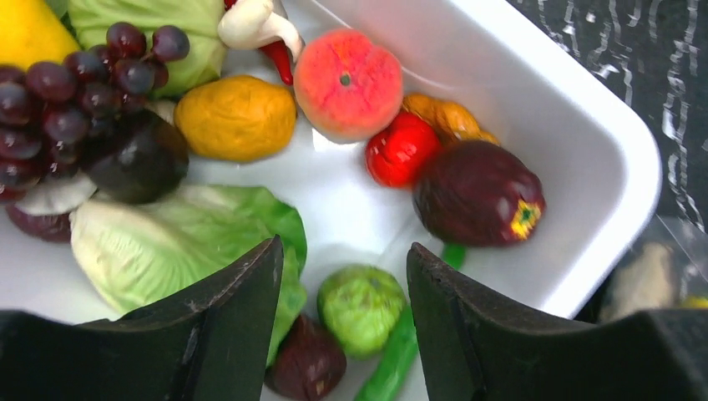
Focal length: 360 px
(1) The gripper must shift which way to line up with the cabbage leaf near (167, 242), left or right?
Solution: left
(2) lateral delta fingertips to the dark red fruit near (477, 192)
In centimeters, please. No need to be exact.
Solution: right: 8 cm
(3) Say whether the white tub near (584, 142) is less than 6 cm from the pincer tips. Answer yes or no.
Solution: no
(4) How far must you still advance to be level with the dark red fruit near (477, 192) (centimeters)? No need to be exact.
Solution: 6 cm
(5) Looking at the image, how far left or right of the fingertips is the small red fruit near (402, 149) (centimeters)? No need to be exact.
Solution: right: 4 cm
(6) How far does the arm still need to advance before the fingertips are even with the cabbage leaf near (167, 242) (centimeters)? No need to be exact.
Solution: 5 cm
